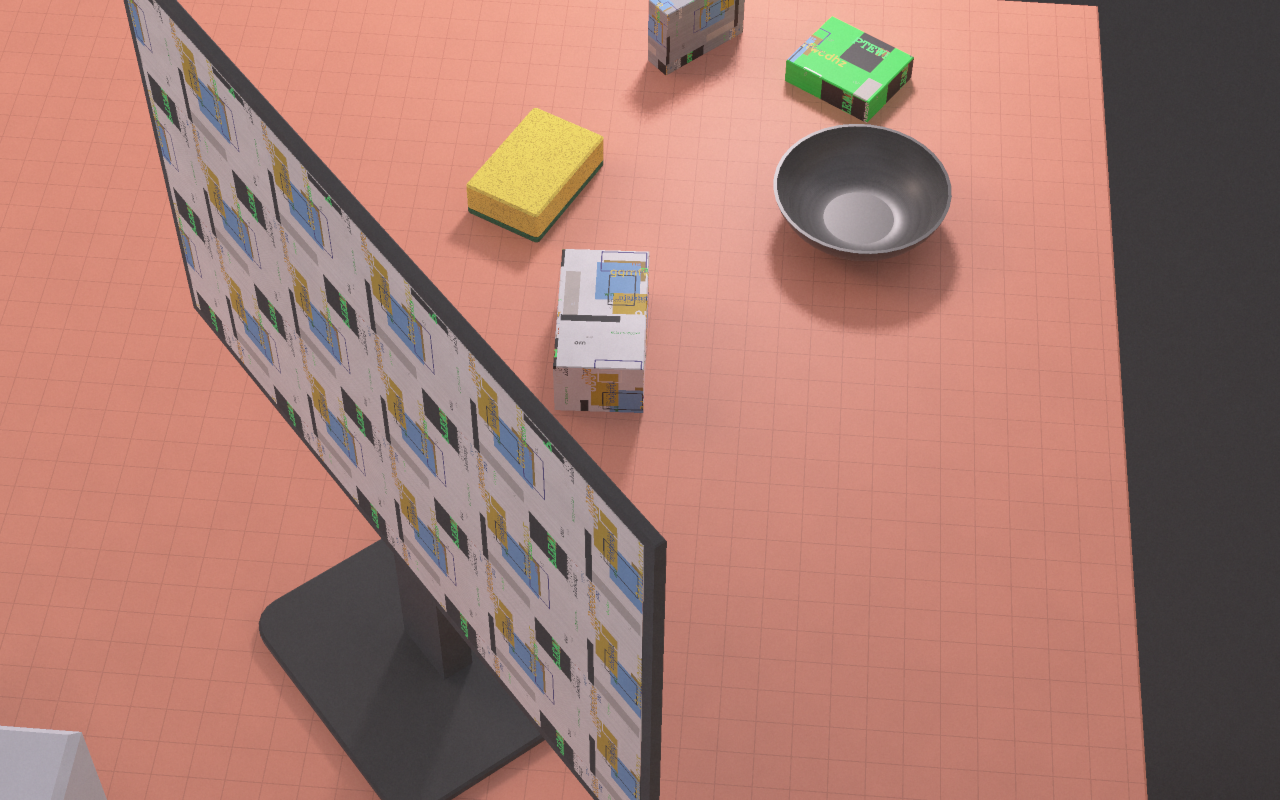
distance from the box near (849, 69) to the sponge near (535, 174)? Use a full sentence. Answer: The actual distance between the box near (849, 69) and the sponge near (535, 174) is close to 0.32 meters.
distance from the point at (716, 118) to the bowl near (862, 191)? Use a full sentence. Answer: The actual distance between the point at (716, 118) and the bowl near (862, 191) is close to 0.16 meters.
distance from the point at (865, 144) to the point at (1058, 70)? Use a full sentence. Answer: The actual distance between the point at (865, 144) and the point at (1058, 70) is close to 0.23 meters.
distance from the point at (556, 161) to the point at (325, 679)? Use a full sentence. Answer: The actual distance between the point at (556, 161) and the point at (325, 679) is close to 0.54 meters.
